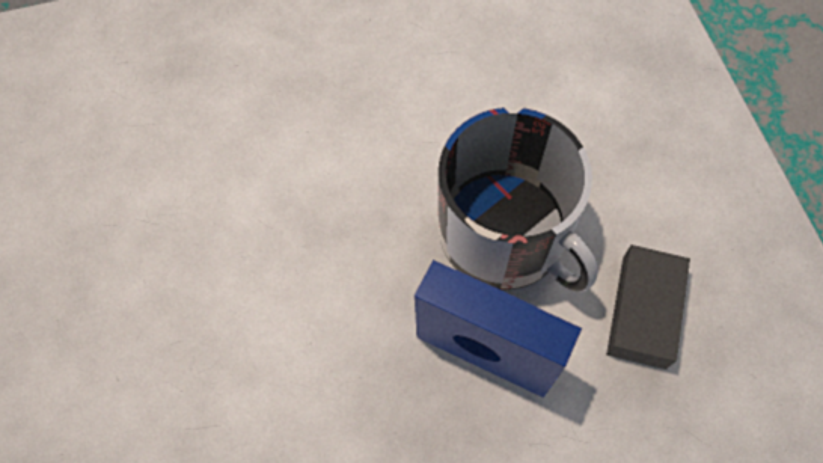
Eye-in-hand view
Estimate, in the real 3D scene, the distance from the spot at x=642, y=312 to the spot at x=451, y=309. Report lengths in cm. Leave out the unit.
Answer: 13
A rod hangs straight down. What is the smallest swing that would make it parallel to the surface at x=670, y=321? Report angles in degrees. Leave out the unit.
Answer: 90
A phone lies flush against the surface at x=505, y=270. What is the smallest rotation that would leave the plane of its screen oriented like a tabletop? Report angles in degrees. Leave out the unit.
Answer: 89
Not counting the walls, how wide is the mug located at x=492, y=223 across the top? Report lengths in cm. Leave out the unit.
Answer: 8
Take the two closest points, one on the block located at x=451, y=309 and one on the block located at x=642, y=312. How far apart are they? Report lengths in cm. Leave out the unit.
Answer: 3
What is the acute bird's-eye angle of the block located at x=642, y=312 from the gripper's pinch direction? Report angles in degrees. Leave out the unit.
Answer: 75
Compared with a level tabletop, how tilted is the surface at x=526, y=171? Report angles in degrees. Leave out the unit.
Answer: 87
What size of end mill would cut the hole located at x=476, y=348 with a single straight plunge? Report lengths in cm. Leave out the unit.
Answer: 3
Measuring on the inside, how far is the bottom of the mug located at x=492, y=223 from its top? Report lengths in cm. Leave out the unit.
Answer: 7
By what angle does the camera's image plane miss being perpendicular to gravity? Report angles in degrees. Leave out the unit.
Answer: 25
